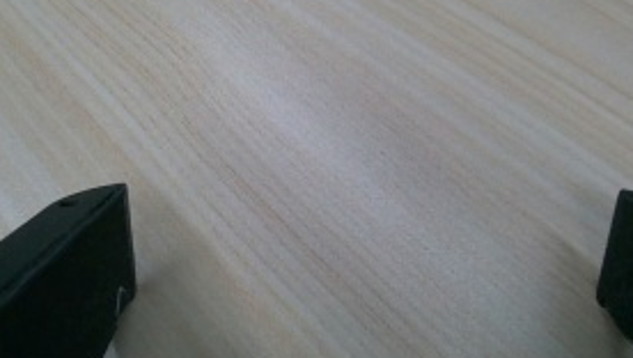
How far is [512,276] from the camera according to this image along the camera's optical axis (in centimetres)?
9.9

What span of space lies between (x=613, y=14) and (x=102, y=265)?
5.34 inches

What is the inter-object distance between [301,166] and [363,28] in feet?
0.140

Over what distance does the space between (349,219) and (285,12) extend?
0.060m

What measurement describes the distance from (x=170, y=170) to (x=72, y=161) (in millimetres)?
23

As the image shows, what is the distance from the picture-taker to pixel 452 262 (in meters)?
0.100

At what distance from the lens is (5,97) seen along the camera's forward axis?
0.389 ft

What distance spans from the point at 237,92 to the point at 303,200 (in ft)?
0.106

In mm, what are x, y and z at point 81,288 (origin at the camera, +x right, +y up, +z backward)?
(-31, -15, -67)

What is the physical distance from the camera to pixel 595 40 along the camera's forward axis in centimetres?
12.6

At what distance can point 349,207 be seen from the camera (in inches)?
4.16

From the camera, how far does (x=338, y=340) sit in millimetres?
94

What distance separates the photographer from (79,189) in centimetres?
10.6

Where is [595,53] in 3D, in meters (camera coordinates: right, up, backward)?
(0.070, 0.032, -0.124)

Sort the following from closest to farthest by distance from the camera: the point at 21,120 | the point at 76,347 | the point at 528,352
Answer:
1. the point at 76,347
2. the point at 528,352
3. the point at 21,120

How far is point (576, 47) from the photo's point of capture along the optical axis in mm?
125

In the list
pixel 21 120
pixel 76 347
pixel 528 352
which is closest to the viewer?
pixel 76 347

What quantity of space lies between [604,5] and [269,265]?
112mm

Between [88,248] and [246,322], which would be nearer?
[88,248]

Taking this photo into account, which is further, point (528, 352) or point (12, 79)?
point (12, 79)

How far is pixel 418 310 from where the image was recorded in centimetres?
9.6

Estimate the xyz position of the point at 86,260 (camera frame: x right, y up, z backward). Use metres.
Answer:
(-0.031, -0.011, -0.067)

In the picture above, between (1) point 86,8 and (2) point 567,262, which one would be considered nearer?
(2) point 567,262
